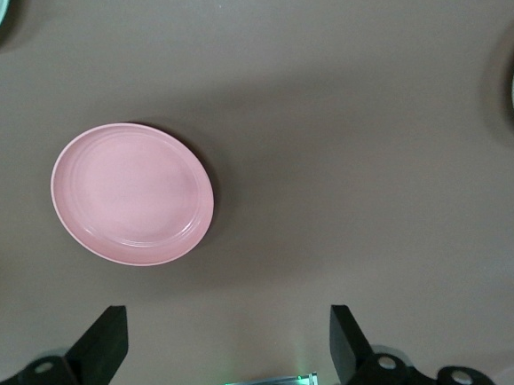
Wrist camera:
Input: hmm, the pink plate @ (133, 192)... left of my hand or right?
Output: left
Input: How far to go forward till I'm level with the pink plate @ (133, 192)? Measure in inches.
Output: 11.3 inches
